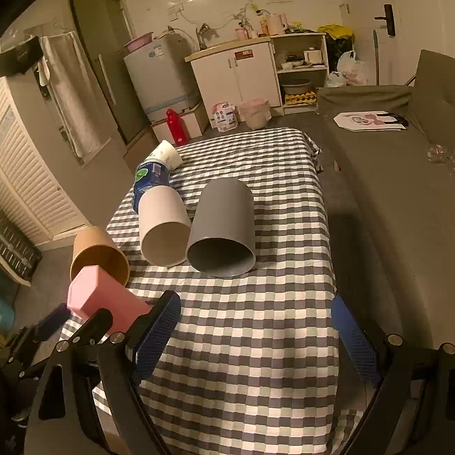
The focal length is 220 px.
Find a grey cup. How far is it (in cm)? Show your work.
Location: (221, 247)
Endpoints: (221, 178), (221, 277)
Apparent span = 277 - 178 = 99 px
Real span ≈ 11.4 cm
Distance from the camera = focal length · real span / apparent span = 220 · 11.4 / 99 = 25.3 cm
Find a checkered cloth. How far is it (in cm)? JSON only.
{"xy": [244, 378], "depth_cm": 16.1}
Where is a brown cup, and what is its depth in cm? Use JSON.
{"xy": [94, 245], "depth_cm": 20.6}
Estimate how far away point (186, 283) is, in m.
0.241
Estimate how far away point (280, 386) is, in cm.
15.0
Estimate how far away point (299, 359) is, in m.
0.163
